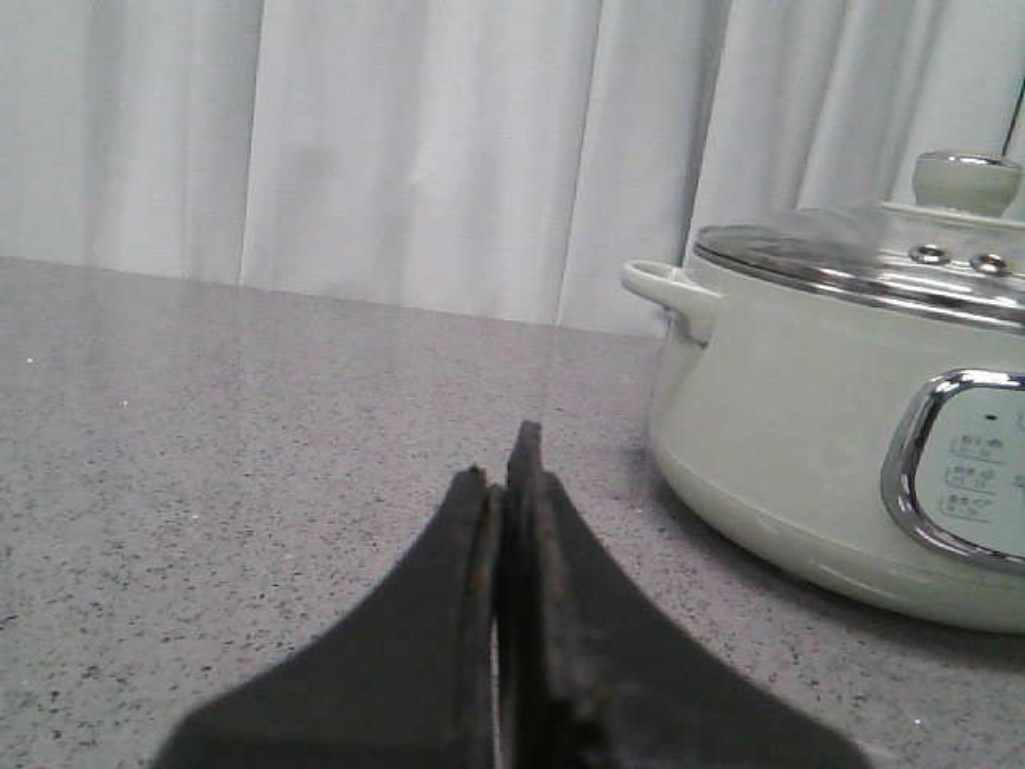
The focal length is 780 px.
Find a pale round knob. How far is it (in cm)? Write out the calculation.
Pixel: (972, 183)
Edges: (963, 210), (972, 152)
Span in the image = sqrt((972 - 963)**2 + (210 - 152)**2) = 59 px
Real span ~ 2.7 cm
Distance = focal length * real span / span in the image = 780 * 2.7 / 59 = 35.7 cm
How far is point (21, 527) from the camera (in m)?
0.317
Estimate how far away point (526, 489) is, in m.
0.117
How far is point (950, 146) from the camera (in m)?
0.756
